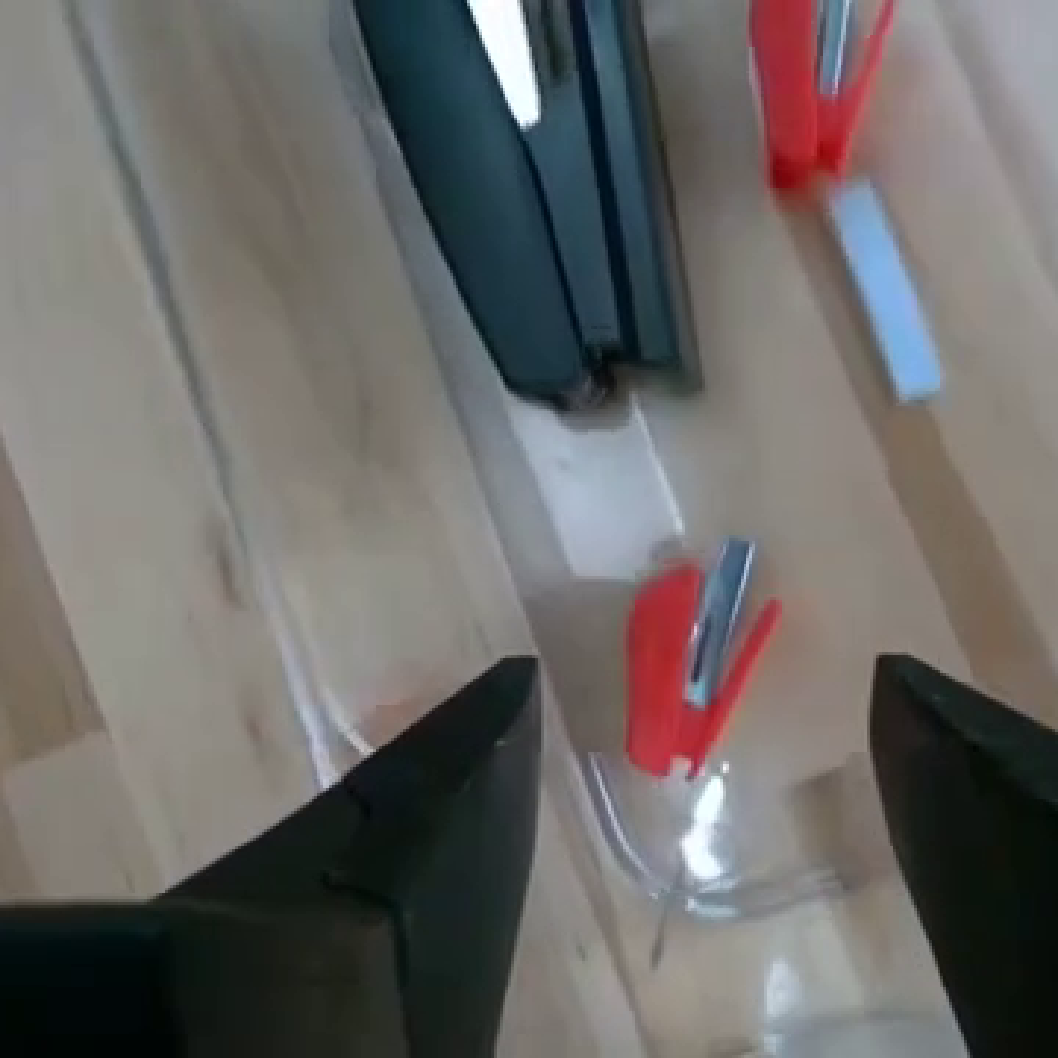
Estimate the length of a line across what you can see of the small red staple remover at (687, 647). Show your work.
True size ≈ 4.8 cm
Edges: (629, 760), (743, 540)
Size in pixels = √((743 - 629)² + (760 - 540)²) = 248 px
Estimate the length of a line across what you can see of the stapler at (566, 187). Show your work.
True size ≈ 4.2 cm
Edges: (426, 212), (666, 170)
Size in pixels = √((666 - 426)² + (212 - 170)²) = 244 px
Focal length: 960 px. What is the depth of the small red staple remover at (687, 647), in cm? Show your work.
Distance = focal length · true size / size in pixels = 960 · 4.8 / 248 = 18.6 cm
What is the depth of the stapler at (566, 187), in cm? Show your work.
Distance = focal length · true size / size in pixels = 960 · 4.2 / 244 = 16.5 cm
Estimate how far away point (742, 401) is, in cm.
18.8
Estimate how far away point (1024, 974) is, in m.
0.074
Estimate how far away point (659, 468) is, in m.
0.190
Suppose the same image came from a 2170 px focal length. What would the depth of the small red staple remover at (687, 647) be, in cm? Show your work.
Distance = focal length · true size / size in pixels = 2170 · 4.8 / 248 = 42.0 cm
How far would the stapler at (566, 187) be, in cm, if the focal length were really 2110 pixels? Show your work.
Distance = focal length · true size / size in pixels = 2110 · 4.2 / 244 = 36.3 cm
